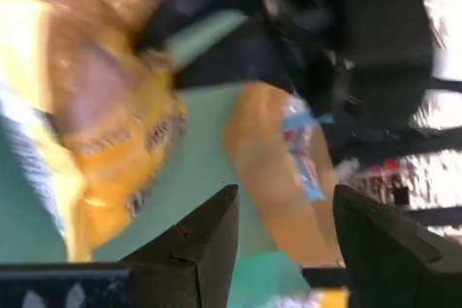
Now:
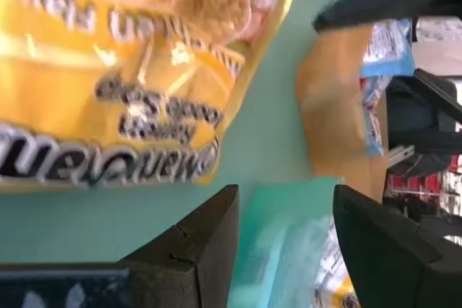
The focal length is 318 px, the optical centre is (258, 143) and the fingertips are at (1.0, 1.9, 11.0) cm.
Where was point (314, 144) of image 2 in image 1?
[255, 194]
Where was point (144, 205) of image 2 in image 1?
out of view
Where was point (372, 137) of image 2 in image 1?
[308, 182]
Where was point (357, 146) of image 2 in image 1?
[296, 193]
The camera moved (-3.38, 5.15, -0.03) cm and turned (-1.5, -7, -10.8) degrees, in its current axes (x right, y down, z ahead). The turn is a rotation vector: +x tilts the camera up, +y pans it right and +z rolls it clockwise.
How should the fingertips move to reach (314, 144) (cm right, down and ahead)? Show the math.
Same point in image 1: (255, 194)
Lens distortion: small
Without the rotation = (255, 194) rotated by (1.5, 7, 10.8) degrees = (285, 188)
Shift in y = 188 − 144 = 44 px
Pixels from centre = 188 − 143 = 45 px
Depth = (focal length × move down − pixels from centre × move ahead) ÷ shift = (318 × 5.15 − 45 × (-0.03)) ÷ 44 = (1637.7 − (-1.35)) ÷ 44 = 1639.05 ÷ 44 = 37.3 cm
Right of the camera = (x − centre x) × depth ÷ focal length = (314 − 258) × 37.3 ÷ 318 = 6.6 cm
Down from the camera = (y − centre y) × depth ÷ focal length = (144 − 143) × 37.3 ÷ 318 = 0.1 cm
From the fingertips = (right, down, depth) − fingertips = (6.6, 0.1, 37.3) − (1.0, 1.9, 11.0) = (5.6, -1.8, 26.3) cm
Would the fingertips close on that exact spot? no
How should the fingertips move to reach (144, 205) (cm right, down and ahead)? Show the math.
Same point in image 1: out of view, so can't triangulate
Depth ≈ 16.1 cm
Right of the camera = (x − centre x) × depth ÷ focal length = (144 − 258) × 16.1 ÷ 318 = -5.8 cm
Down from the camera = (y − centre y) × depth ÷ focal length = (205 − 143) × 16.1 ÷ 318 = 3.1 cm
From the fingertips = (right, down, depth) − fingertips = (-5.8, 3.1, 16.1) − (1.0, 1.9, 11.0) = (-6.8, 1.2, 5.1) cm
Would the fingertips close on that exact spot? no
